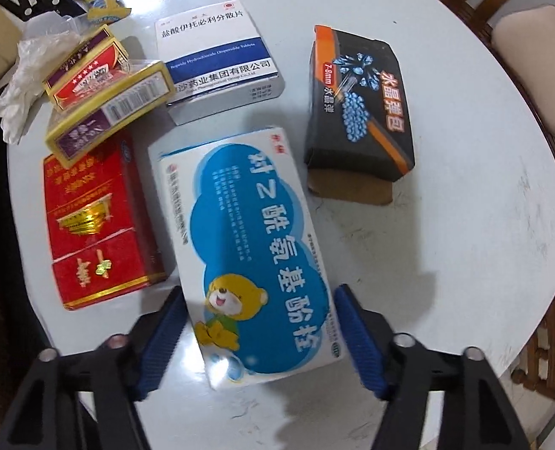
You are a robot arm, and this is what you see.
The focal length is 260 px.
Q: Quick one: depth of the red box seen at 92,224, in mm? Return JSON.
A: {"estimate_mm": 96}
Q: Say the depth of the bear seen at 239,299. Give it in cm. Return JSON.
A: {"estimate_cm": 9.5}
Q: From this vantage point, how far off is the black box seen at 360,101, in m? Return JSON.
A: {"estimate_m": 0.107}
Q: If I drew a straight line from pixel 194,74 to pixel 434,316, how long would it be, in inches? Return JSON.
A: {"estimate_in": 7.0}
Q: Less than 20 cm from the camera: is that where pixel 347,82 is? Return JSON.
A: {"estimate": true}
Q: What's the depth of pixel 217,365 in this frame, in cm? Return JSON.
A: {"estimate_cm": 9.1}
